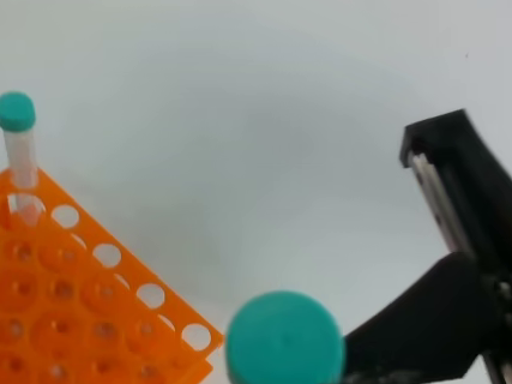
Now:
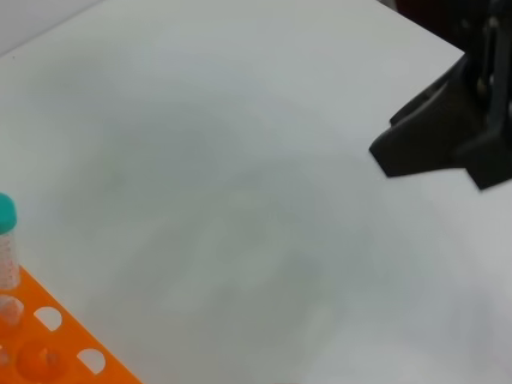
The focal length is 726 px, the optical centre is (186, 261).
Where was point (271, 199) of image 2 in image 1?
[278, 110]
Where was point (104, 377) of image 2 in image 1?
[119, 272]
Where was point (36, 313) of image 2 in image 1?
[54, 212]
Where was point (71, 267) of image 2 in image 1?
[85, 173]
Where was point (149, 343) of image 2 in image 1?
[160, 245]
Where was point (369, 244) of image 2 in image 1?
[372, 154]
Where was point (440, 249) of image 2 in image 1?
hidden
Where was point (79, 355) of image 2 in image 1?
[95, 252]
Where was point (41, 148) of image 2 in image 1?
[53, 58]
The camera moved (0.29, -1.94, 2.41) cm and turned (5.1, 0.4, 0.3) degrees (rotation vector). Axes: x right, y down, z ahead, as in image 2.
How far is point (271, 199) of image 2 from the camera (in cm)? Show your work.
Same point in image 1: (278, 110)
Lens distortion: small
Corrected for the turn = (278, 110) rotated by (-5.1, -0.4, -0.3) degrees = (271, 176)
Parallax in y = 176 - 199 = -23 px
Pixels from centre = 176 - 261 = -85 px
Depth = (focal length * move down - pixels from centre * move ahead) / parallax = (726 * (-1.94) - (-85) * 2.41) / (-23) = (-1408.44 - (-204.85)) / (-23) = -1203.59 / (-23) = 52.3 cm
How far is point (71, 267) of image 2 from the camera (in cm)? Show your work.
Same point in image 1: (85, 173)
Lens distortion: small
Corrected for the turn = (85, 173) rotated by (-5.1, -0.4, -0.3) degrees = (80, 239)
Parallax in y = 239 - 267 = -28 px
Pixels from centre = 239 - 261 = -22 px
Depth = (focal length * move down - pixels from centre * move ahead) / parallax = (726 * (-1.94) - (-22) * 2.41) / (-28) = (-1408.44 - (-53.02)) / (-28) = -1355.42 / (-28) = 48.4 cm
